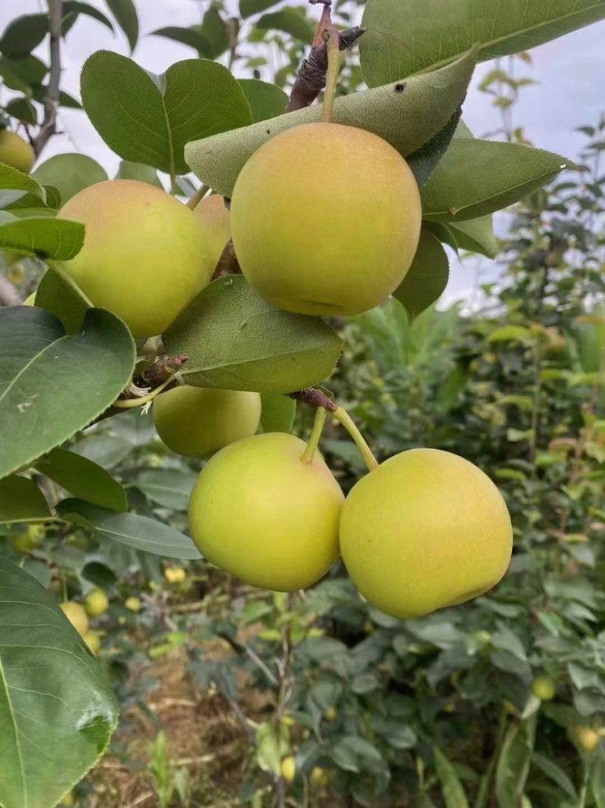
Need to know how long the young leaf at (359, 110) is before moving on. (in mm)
111 millimeters
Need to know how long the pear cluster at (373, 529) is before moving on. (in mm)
139 millimeters
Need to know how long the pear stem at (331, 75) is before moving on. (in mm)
36 millimeters
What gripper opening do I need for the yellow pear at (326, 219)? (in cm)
7.0 centimeters
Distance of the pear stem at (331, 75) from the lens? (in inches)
14.9 inches
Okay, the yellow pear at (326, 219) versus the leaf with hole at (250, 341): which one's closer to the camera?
the yellow pear
